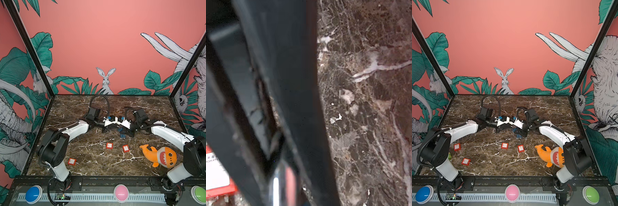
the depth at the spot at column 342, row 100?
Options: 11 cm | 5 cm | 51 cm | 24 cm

24 cm

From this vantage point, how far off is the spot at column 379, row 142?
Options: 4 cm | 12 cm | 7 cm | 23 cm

23 cm

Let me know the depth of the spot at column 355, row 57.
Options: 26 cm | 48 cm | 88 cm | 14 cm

26 cm

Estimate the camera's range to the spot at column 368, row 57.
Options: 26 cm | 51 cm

26 cm

